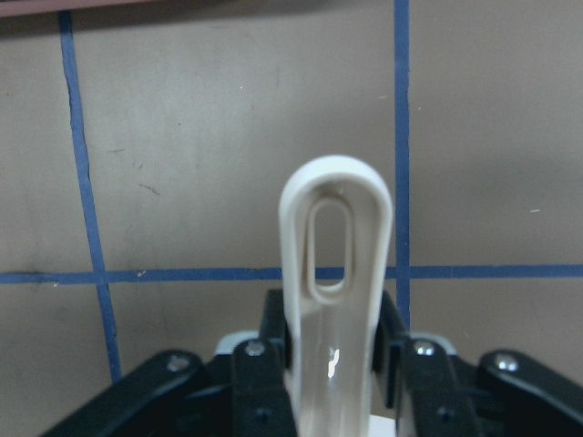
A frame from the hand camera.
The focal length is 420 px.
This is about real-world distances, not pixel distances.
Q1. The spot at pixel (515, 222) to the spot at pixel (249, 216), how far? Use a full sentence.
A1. The direct distance between the spot at pixel (515, 222) and the spot at pixel (249, 216) works out to 7.5 in.

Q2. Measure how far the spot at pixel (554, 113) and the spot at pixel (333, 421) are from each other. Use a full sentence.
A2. The real-world distance between the spot at pixel (554, 113) and the spot at pixel (333, 421) is approximately 9.8 in.

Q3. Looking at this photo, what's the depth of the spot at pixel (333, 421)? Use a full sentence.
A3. The spot at pixel (333, 421) has a depth from the camera of 6.3 in.

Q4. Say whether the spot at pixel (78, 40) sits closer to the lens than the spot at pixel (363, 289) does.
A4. No

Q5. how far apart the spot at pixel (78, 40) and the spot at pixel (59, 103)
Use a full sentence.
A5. In the real scene, the spot at pixel (78, 40) and the spot at pixel (59, 103) are separated by 2.0 in, point to point.

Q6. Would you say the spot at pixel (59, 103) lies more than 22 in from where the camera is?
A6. No

